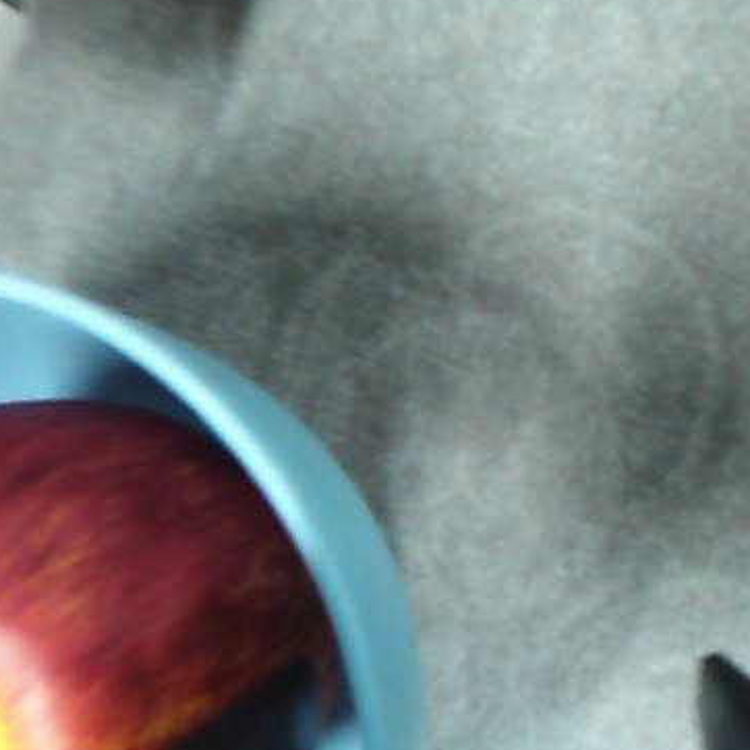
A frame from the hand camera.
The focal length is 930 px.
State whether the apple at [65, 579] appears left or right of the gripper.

left

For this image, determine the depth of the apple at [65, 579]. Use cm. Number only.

10.3

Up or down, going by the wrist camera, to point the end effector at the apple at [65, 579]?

up

